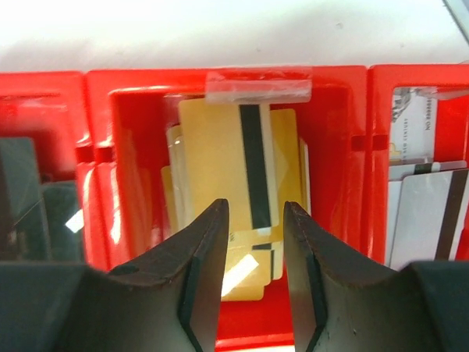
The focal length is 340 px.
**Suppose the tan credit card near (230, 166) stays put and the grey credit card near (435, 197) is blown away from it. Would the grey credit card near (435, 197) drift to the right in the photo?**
yes

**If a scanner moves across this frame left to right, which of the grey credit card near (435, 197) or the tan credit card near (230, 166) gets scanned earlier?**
the tan credit card

